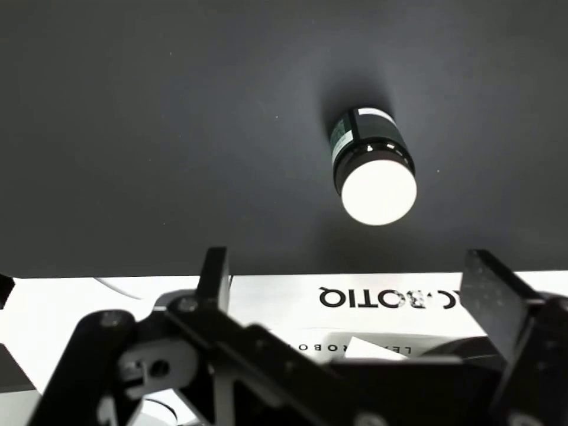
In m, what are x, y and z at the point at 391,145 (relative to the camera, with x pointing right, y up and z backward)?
(0.081, 0.051, -0.331)

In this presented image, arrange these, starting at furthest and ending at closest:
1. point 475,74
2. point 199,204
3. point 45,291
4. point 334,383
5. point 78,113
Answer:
point 45,291, point 199,204, point 78,113, point 475,74, point 334,383

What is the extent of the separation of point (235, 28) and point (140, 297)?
0.360 metres

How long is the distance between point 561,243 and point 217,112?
1.272 feet

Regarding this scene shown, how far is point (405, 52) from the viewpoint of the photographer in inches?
15.09

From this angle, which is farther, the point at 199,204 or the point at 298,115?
the point at 199,204

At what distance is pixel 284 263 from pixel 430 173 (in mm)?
189

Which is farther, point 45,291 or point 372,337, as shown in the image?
point 45,291

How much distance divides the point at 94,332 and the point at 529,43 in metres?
0.411

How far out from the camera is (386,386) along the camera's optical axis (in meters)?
0.089

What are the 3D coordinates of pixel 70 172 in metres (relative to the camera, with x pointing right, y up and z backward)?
(-0.231, 0.044, -0.461)

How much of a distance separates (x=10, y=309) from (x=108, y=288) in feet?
0.506

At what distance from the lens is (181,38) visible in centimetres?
38.5

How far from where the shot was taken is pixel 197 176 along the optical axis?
17.92 inches

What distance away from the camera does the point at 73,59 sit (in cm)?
39.9

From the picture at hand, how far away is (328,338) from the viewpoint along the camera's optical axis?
45.0cm

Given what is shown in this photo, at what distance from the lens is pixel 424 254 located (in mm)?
492

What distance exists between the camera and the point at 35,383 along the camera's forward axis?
27.55 inches

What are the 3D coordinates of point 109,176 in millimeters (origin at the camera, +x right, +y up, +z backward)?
(-189, 40, -461)

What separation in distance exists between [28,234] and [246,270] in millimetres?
264

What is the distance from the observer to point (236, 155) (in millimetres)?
441

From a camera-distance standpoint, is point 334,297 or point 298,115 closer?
point 298,115

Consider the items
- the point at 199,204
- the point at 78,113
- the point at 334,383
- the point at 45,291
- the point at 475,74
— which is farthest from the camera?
the point at 45,291
